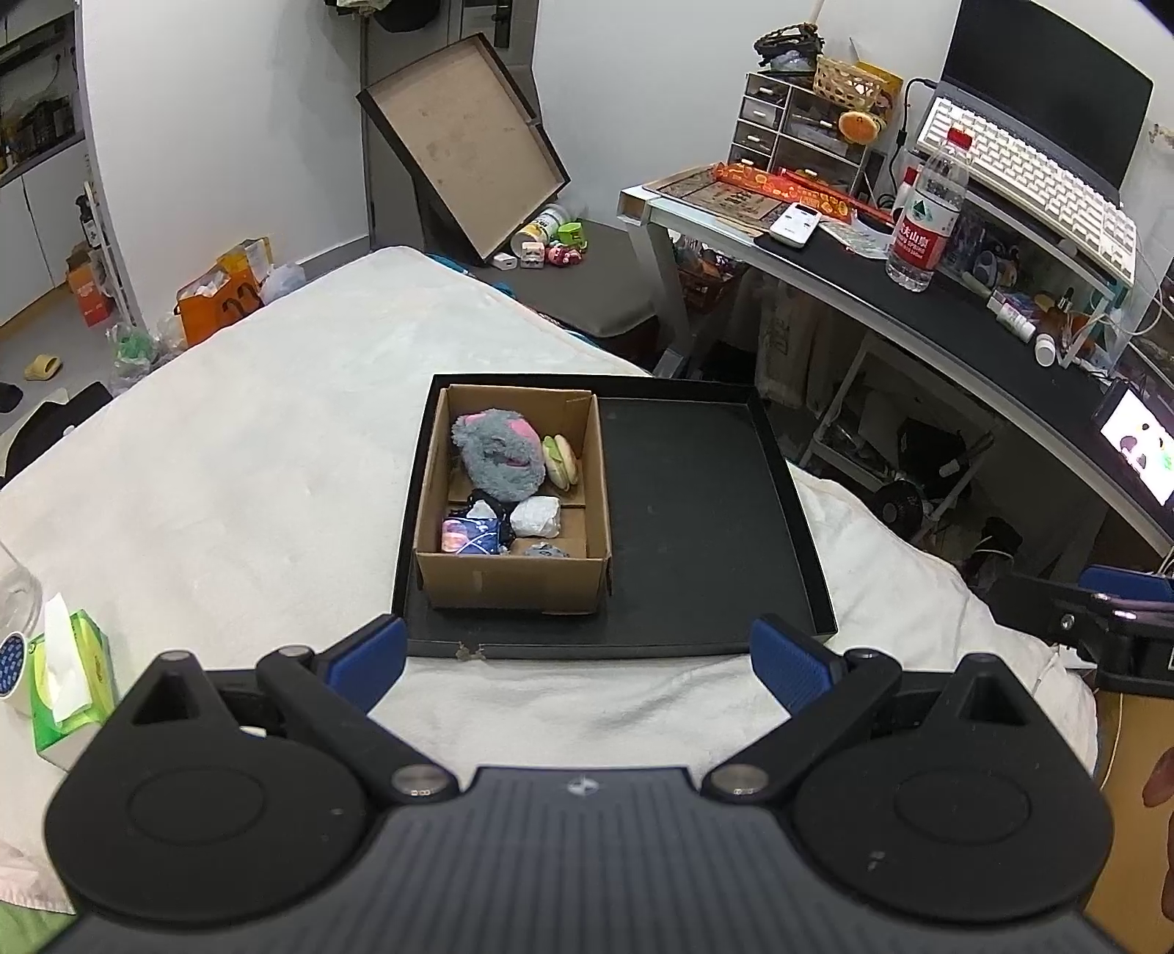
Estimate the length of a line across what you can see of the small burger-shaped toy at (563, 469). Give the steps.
True size ≈ 5.7 cm
Endpoints: (555, 435), (569, 490)
Apparent size = √((569 − 555)² + (490 − 435)²) = 57 px
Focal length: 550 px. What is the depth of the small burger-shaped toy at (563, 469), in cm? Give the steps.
Depth = focal length × true size ÷ apparent size = 550 × 5.7 ÷ 57 = 55.0 cm
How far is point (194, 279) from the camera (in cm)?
128.5
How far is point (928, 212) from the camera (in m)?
0.472
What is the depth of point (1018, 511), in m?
0.828
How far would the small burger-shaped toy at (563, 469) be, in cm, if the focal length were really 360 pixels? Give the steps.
Depth = focal length × true size ÷ apparent size = 360 × 5.7 ÷ 57 = 36.0 cm
